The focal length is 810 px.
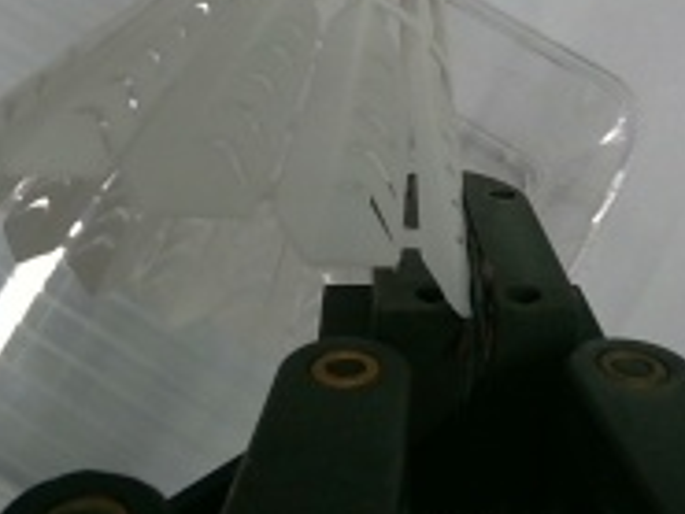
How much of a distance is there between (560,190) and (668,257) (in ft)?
0.116

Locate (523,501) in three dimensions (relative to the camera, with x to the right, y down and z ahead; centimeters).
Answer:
(1.9, 2.5, 8.4)

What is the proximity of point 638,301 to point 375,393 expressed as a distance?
6.74 inches

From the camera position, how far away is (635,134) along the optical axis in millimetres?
225

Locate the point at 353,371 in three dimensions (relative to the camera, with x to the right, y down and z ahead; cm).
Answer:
(0.1, 1.1, 7.7)

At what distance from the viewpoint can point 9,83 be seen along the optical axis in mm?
229

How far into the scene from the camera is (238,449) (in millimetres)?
224

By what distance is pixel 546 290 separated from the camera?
3.39 inches

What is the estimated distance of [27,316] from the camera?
0.226 metres

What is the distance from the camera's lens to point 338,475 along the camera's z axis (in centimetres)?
6.2

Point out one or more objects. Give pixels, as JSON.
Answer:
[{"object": "shuttlecock", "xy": [290, 83]}]

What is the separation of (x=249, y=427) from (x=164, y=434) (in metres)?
0.023

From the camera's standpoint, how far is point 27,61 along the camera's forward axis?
9.02 inches

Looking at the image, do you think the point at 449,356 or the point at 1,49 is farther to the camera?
the point at 1,49

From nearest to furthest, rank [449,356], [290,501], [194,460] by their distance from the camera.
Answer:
1. [290,501]
2. [449,356]
3. [194,460]

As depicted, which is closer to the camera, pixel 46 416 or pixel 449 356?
pixel 449 356

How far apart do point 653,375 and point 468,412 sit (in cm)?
1.9

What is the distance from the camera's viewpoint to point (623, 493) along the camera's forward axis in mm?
62
